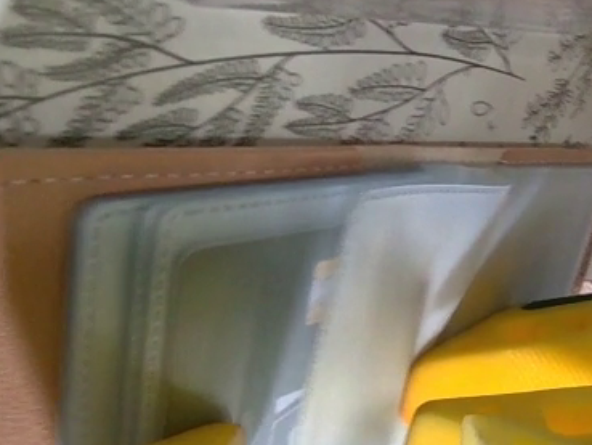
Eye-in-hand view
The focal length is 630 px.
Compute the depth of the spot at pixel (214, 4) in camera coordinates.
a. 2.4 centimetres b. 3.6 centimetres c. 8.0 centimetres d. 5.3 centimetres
c
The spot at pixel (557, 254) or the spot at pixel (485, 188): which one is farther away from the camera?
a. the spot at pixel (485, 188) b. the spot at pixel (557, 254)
b
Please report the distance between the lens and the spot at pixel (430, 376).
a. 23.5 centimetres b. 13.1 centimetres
b
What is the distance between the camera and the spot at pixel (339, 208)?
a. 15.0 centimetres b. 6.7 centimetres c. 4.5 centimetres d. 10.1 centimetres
d
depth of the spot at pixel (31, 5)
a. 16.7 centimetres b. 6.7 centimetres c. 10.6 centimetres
b
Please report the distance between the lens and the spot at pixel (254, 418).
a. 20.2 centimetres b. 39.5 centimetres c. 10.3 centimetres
c
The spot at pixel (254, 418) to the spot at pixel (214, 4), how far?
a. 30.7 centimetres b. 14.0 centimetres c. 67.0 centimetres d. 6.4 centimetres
d
